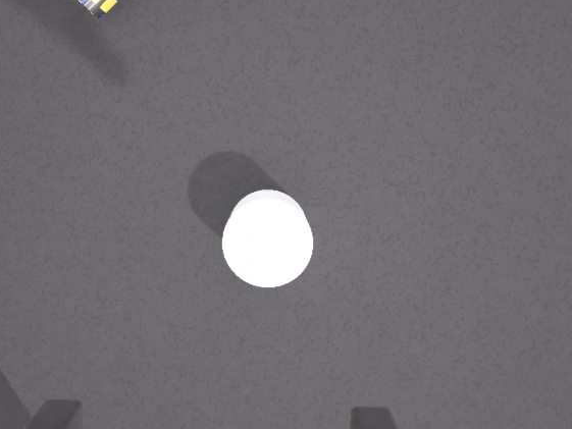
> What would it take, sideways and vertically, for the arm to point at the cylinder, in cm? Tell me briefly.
Jog 1.5 cm right and 1.7 cm up.
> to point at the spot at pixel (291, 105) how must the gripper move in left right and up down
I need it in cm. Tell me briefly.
Needs 2.9 cm right and 8.2 cm up to point at the spot at pixel (291, 105).
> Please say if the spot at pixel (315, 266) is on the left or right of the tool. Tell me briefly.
Right, judging by the image.
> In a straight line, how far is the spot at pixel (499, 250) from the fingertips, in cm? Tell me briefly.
Around 20.9 cm, I'd say.
